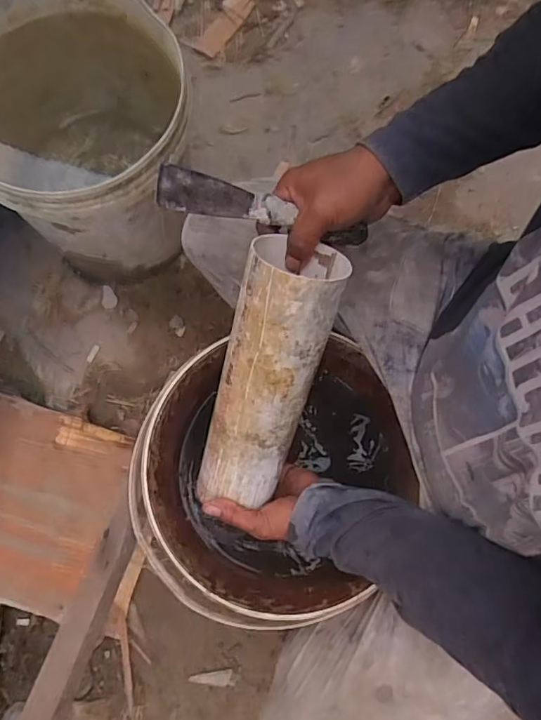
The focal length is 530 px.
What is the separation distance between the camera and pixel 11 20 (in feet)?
2.27

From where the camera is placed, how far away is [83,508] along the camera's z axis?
0.85 m

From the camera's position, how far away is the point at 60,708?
0.61 meters

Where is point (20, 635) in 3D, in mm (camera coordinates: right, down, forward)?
(-398, 439, 836)

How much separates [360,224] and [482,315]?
14.5cm

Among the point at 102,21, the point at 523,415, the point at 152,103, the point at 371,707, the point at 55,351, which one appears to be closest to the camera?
the point at 523,415

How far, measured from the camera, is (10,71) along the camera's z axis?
2.470 ft

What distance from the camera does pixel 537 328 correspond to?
1.133 feet

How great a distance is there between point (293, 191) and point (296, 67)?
733mm

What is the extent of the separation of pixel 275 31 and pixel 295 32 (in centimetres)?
4.1

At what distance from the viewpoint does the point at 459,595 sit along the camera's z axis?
40.8cm

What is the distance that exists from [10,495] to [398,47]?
3.693 ft

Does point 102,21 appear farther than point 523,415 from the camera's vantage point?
Yes

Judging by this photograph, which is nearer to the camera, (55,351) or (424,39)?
(55,351)

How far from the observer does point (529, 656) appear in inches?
13.87

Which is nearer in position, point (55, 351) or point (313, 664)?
point (313, 664)

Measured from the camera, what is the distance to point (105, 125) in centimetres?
84.7

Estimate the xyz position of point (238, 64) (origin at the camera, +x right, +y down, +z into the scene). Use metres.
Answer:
(-0.065, -0.598, 1.064)

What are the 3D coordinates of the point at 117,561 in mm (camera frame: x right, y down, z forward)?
(-185, 245, 637)

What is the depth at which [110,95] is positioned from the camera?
807mm

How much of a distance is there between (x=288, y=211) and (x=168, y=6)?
34.33 inches

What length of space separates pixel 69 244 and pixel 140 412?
30.4 cm

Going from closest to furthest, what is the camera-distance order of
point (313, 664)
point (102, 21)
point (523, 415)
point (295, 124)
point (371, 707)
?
point (523, 415) < point (371, 707) < point (313, 664) < point (102, 21) < point (295, 124)
